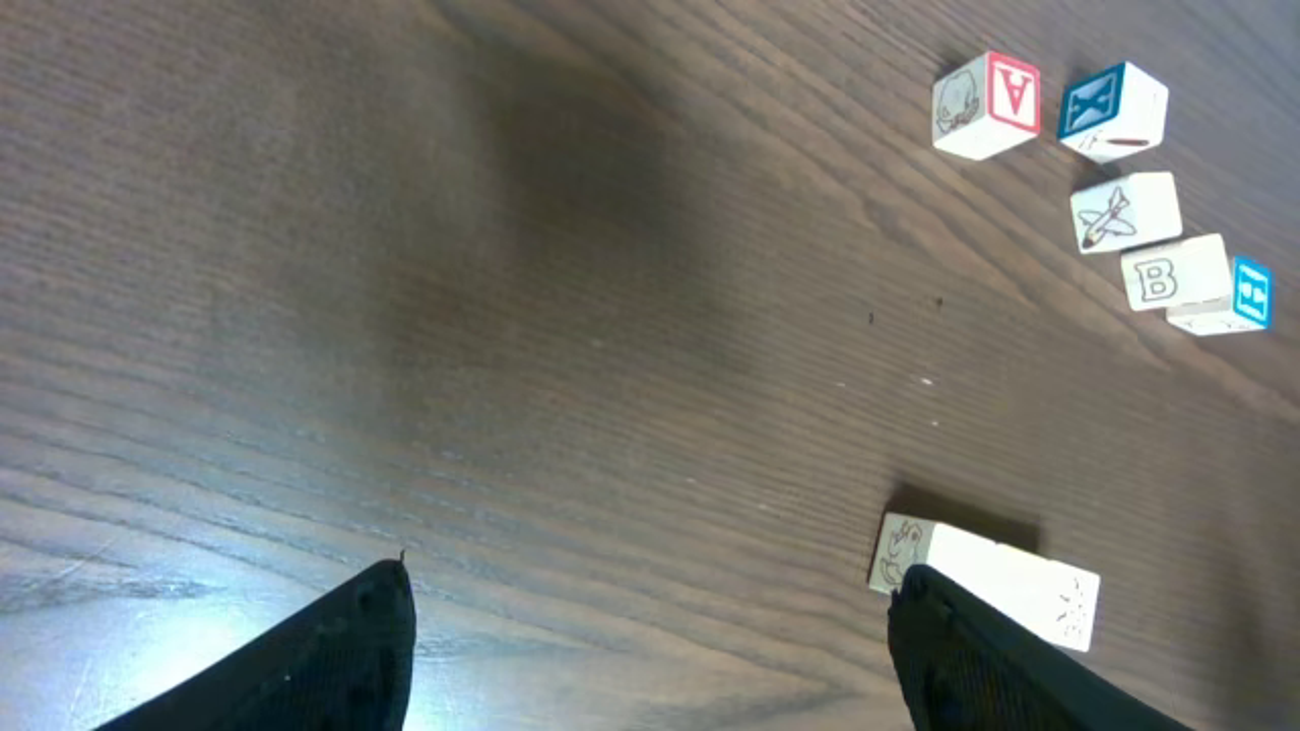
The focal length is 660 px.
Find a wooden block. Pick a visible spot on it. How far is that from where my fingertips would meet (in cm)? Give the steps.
Where the fingertips would meet: pixel (647, 600), depth ≈ 9.5 cm
Wooden block: pixel (1126, 212), depth ≈ 29.7 cm
Forward = object depth - fingertip depth = 29.7 - 9.5 = 20.2 cm
Right of the fingertips ≈ 21.5 cm
Down from the fingertips ≈ -10.4 cm
Total distance = √(forward² + right² + down²) = √(20.2² + 21.5² + (-10.4)²) = 31.3 cm
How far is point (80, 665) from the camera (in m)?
0.17
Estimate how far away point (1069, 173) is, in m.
0.32
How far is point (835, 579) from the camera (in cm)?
25.4
